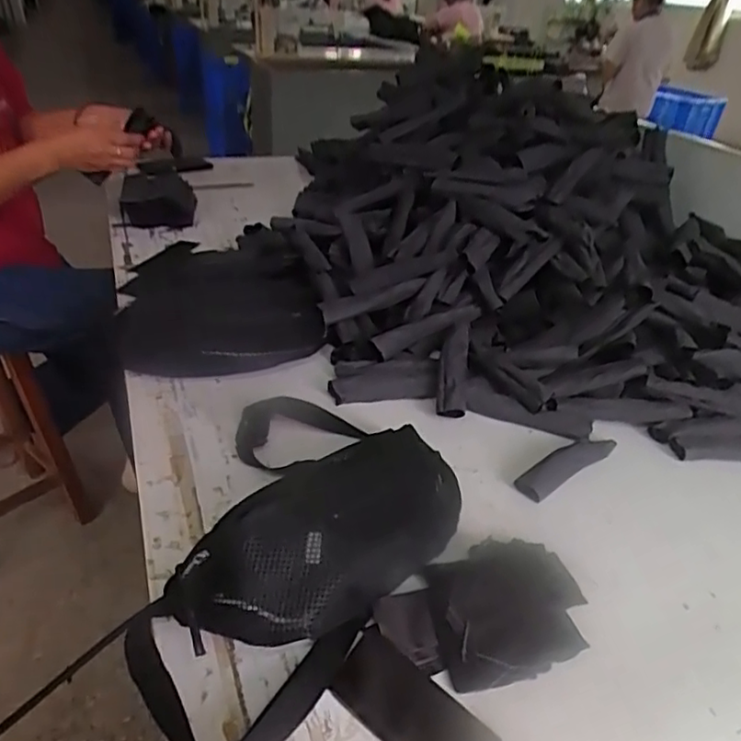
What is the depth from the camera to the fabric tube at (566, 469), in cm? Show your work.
Opposite edges: (526, 496), (609, 440)
True size parallel to the image plane ≈ 10.5 cm
Size in the image = √((609 − 526)² + (496 − 440)²) = 100 px
Focal length ≈ 600 px
Distance from the camera = focal length × true size ÷ size in the image = 600 × 10.5 ÷ 100 = 63.0 cm
